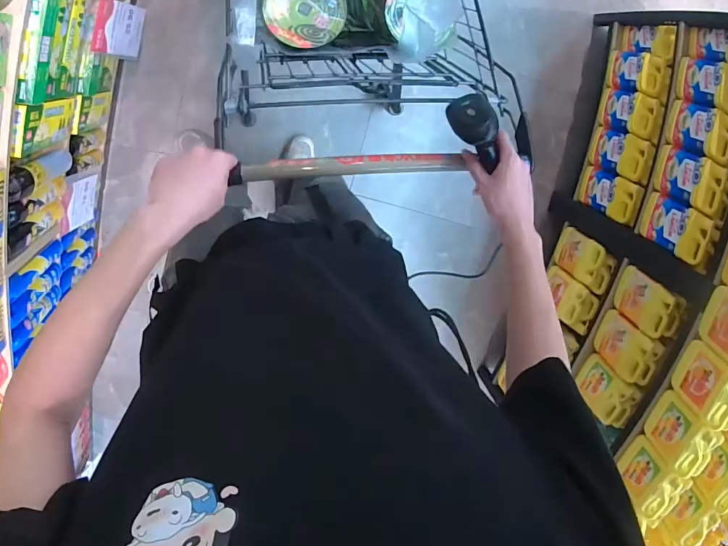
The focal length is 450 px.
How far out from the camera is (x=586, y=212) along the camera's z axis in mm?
1551

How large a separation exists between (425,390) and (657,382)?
1453 millimetres

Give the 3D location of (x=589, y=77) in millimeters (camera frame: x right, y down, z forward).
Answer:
(989, -770, 1552)

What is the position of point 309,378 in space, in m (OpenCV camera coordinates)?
(-0.035, 0.071, 0.293)

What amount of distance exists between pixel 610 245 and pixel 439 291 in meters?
0.79

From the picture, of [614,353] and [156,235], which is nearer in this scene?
[156,235]

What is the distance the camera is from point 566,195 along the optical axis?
1.65 metres

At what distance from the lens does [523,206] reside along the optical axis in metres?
0.56

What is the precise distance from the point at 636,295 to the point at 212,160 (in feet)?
4.46

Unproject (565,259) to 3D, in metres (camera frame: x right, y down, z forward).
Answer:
(0.772, -0.051, 1.567)

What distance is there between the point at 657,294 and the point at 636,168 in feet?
1.44

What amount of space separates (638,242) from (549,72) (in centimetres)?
68.9

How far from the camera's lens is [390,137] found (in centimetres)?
155.0

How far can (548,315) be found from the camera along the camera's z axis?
0.49 meters

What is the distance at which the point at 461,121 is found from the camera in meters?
0.58

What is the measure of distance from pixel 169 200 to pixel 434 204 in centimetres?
135.1

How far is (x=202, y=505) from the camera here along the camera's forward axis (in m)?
0.21

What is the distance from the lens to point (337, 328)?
35.6cm

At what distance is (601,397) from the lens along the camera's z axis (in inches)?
51.84
